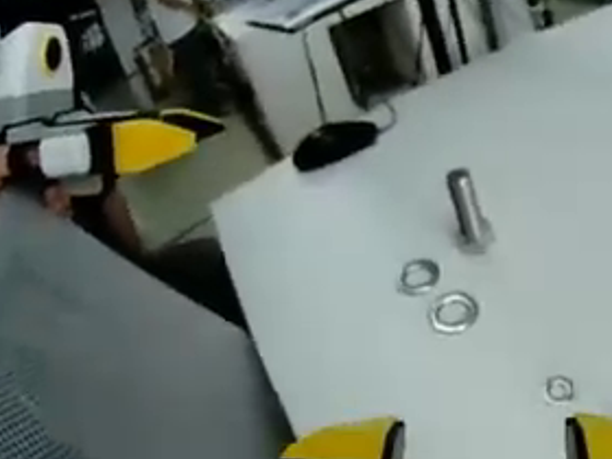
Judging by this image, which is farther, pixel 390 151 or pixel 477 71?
pixel 477 71

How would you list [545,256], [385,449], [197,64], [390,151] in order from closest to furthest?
1. [385,449]
2. [545,256]
3. [390,151]
4. [197,64]

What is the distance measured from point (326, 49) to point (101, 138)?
6.459 ft

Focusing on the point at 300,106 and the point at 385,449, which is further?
the point at 300,106

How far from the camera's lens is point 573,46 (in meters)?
0.573

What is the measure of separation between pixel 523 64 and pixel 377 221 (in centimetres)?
36.6

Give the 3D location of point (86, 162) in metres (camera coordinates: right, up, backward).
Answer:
(-0.133, 0.036, -0.249)

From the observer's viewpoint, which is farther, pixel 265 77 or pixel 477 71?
pixel 265 77

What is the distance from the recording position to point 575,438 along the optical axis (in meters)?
0.078

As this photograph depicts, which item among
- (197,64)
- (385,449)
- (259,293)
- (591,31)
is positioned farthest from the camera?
(197,64)

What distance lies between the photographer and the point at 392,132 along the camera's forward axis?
571 millimetres

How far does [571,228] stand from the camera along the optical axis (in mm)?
317

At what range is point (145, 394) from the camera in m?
0.260

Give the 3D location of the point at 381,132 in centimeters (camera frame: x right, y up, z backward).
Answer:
(9.5, 12.5, -58.2)

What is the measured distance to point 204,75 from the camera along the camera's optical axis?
376.1cm

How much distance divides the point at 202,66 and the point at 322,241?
3.660 meters

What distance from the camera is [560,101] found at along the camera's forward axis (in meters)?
0.468

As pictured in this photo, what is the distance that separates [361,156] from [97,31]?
4.900 m

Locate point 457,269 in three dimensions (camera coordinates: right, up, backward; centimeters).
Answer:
(11.6, -3.2, -34.2)

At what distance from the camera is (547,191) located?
1.184ft

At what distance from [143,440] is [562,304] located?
0.911 ft

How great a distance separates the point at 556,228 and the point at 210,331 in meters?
0.292

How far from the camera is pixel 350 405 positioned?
29.6cm
